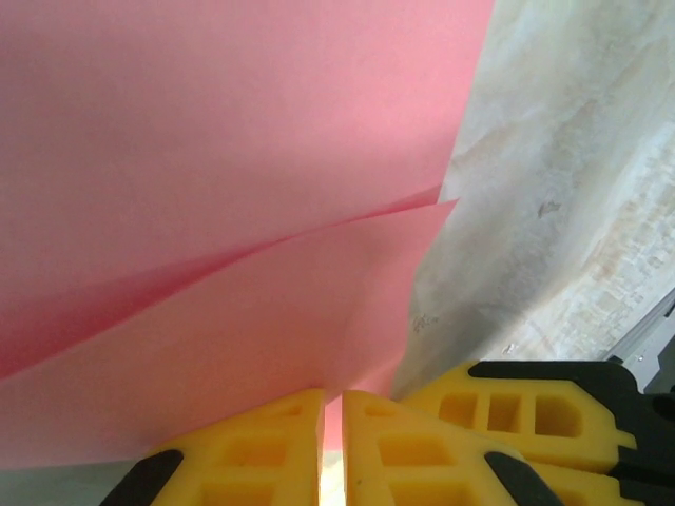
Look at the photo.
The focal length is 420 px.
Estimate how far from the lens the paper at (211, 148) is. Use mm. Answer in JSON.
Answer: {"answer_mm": 49}
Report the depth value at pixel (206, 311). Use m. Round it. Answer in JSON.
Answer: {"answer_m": 0.06}
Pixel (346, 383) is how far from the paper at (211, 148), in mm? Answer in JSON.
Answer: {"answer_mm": 63}
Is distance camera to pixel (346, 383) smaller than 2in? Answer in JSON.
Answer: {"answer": false}
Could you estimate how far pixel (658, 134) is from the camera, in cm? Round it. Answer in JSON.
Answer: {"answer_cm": 15}
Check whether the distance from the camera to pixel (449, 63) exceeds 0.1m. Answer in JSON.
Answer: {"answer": false}
